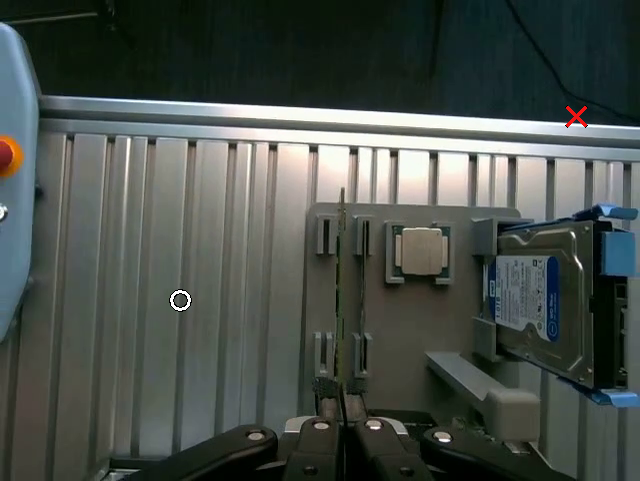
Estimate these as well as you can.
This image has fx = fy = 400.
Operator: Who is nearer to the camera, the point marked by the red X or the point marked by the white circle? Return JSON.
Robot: {"value": "point marked by the white circle"}
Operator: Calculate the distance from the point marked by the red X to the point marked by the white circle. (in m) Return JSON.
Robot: {"value_m": 1.424}
